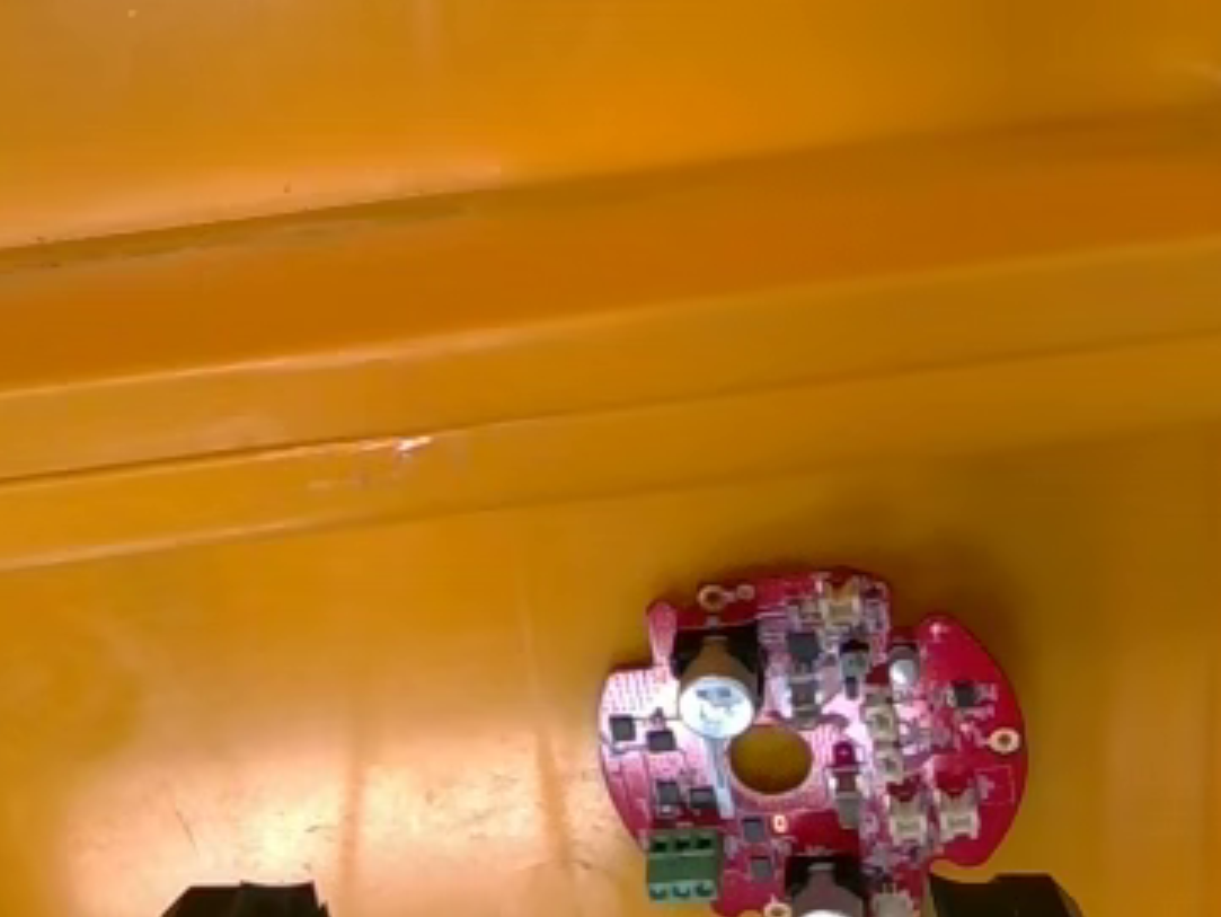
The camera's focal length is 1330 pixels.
Relative to the camera, the round red circuit board at (810, 749) sits at a depth of 28.3 centimetres.
The breadth of the round red circuit board at (810, 749) is about 9.1 centimetres.
